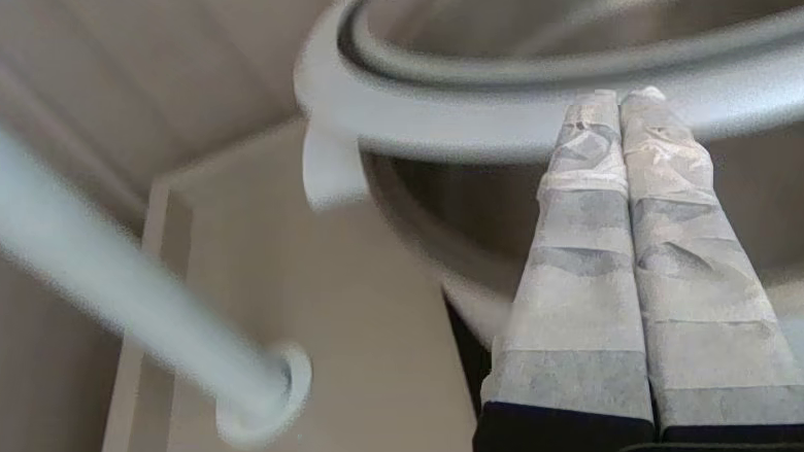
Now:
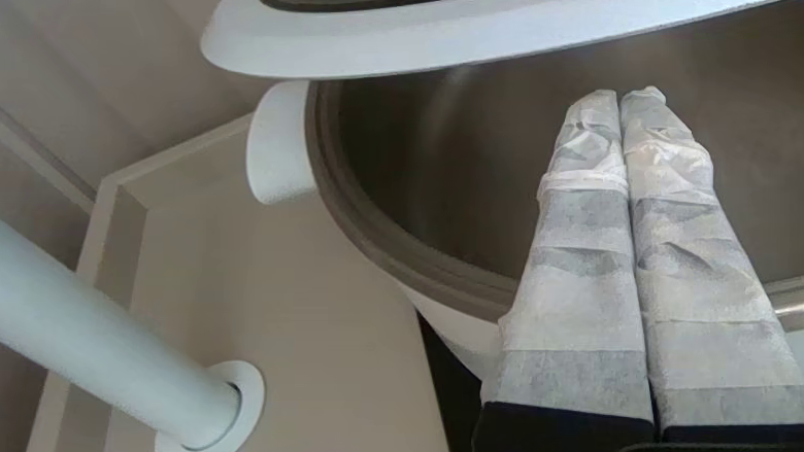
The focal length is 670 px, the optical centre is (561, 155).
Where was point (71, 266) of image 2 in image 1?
hidden
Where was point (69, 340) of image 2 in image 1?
[153, 325]
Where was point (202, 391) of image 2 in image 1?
[259, 374]
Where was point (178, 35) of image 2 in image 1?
[225, 49]
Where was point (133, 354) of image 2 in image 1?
[203, 339]
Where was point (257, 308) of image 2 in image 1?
[302, 300]
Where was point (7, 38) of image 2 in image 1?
[73, 53]
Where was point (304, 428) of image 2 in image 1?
[349, 407]
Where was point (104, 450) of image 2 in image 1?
[170, 424]
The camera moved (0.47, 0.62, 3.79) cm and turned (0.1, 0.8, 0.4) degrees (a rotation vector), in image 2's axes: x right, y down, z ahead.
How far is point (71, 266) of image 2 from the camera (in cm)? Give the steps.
Same point in image 1: hidden, so can't triangulate
Depth ≈ 46.5 cm
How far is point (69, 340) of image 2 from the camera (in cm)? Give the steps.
Same point in image 1: (153, 325)
Lens distortion: small
With the camera's turn undone = (153, 325) rotated by (-0.1, -0.8, -0.4) degrees = (141, 331)
Shift in x = 141 − 69 = 72 px
Pixels from centre = 141 − 561 = -420 px
Depth = (focal length × move right − pixels from centre × move ahead) / shift = (670 × 0.47 − (-420) × 3.79) / 72 = (314.9 − (-1591.8)) / 72 = 1906.7 / 72 = 26.5 cm
